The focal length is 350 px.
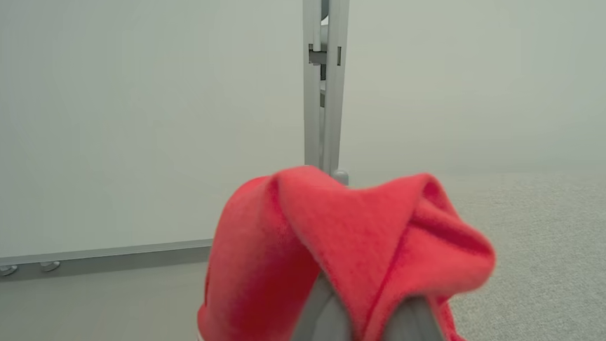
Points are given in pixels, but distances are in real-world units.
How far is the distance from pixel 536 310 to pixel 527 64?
633 mm

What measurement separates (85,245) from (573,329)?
0.830m

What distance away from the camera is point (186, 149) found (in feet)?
2.262

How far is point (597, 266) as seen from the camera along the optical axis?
0.277 metres

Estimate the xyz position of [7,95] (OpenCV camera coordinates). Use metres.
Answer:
(-0.471, -0.120, 0.613)

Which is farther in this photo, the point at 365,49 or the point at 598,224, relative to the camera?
the point at 365,49

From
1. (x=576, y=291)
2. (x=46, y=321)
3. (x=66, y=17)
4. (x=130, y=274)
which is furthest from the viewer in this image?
(x=130, y=274)

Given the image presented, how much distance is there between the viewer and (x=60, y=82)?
0.615m

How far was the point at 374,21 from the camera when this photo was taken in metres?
0.623

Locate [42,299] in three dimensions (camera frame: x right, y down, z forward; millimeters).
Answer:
(-516, 259, 732)

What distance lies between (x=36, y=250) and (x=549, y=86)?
1.137 metres

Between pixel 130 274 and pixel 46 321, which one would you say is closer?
pixel 46 321

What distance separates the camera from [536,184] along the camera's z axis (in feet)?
1.417

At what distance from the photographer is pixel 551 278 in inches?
10.60

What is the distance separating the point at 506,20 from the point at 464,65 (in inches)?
4.50

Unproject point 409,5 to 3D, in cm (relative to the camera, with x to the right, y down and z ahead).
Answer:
(19.3, -29.9, 61.4)

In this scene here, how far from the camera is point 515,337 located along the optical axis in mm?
224

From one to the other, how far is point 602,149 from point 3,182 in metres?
1.341

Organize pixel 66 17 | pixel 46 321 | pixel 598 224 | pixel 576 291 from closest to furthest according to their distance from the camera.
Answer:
pixel 576 291 → pixel 598 224 → pixel 66 17 → pixel 46 321

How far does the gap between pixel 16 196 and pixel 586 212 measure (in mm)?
917

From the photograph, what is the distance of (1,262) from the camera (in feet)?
2.417

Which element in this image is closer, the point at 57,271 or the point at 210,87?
the point at 210,87

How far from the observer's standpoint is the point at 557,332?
22.1 cm
